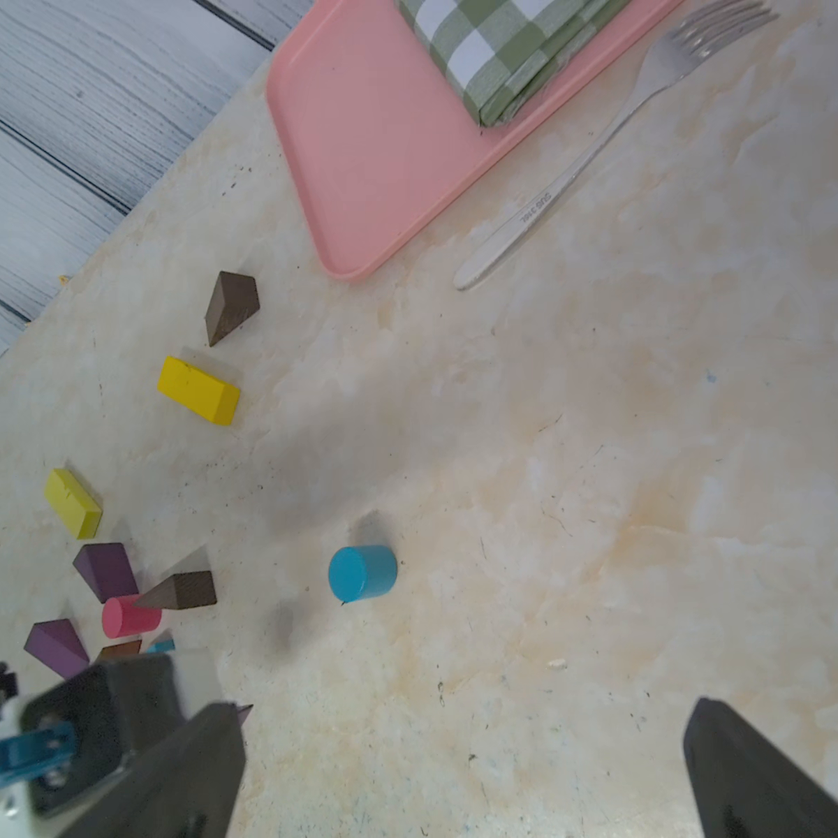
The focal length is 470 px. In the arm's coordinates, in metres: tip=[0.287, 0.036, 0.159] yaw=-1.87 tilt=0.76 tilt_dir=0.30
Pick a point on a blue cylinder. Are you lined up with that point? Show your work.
Blue cylinder: at (362, 568)
Going straight down, the gripper lands at: (619, 602)
Error right in the picture ≈ -0.133 m
Error up in the picture ≈ 0.010 m
Picture right, in the arm's axes = (cos(yaw), sin(yaw)) = (cos(-1.87), sin(-1.87)) = (-0.295, -0.956)
Picture up, in the arm's axes = (-sin(yaw), cos(yaw)) = (0.956, -0.295)
Move = error right × picture right + error up × picture up = -0.133 × (-0.295, -0.956) + 0.010 × (0.956, -0.295) = (0.049, 0.124) m
New position = tip + move = (0.287, 0.036) + (0.049, 0.124) = (0.336, 0.160) m
Length of the move = √(0.049² + 0.124²) = 0.133 m
Lined up (within 0.02 m)? 0.133 ≥ 0.02, so no
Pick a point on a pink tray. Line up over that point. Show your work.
Pink tray: at (386, 146)
Going straight down, the gripper lands at: (619, 602)
Error right in the picture ≈ -0.143 m
Error up in the picture ≈ 0.272 m
Picture right, in the arm's axes = (cos(yaw), sin(yaw)) = (cos(-1.87), sin(-1.87)) = (-0.295, -0.956)
Picture up, in the arm's axes = (-sin(yaw), cos(yaw)) = (0.956, -0.295)
Move = error right × picture right + error up × picture up = -0.143 × (-0.295, -0.956) + 0.272 × (0.956, -0.295) = (0.302, 0.056) m
New position = tip + move = (0.287, 0.036) + (0.302, 0.056) = (0.589, 0.092) m
Length of the move = √(0.302² + 0.056²) = 0.307 m
Already lined up (within 0.02 m)? 0.307 ≥ 0.02, so no
